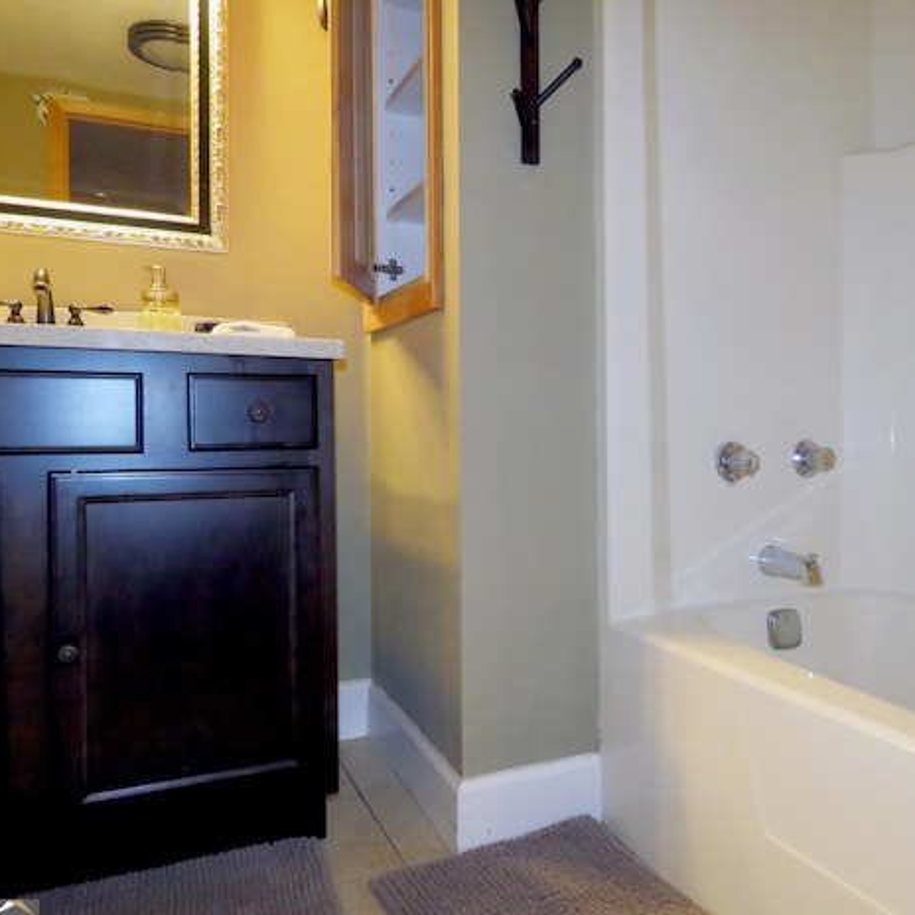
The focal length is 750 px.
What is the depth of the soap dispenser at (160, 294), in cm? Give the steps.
Opposite edges: (160, 264), (160, 330)
True size: about 13.6 cm
Size in the image = 330 - 264 = 66 px
Depth = focal length * true size / size in the image = 750 * 13.6 / 66 = 154.5 cm
